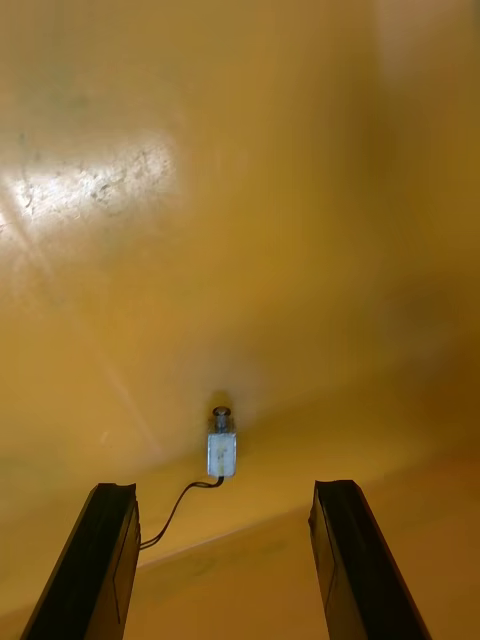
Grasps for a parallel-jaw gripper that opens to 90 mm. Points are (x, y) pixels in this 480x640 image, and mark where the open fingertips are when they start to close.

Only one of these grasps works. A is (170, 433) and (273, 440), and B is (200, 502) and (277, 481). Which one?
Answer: A

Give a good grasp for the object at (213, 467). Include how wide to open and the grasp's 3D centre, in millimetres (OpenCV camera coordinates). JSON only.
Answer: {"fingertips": [[180, 435], [264, 439]], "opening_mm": 34, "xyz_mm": [-3, 51, 157]}

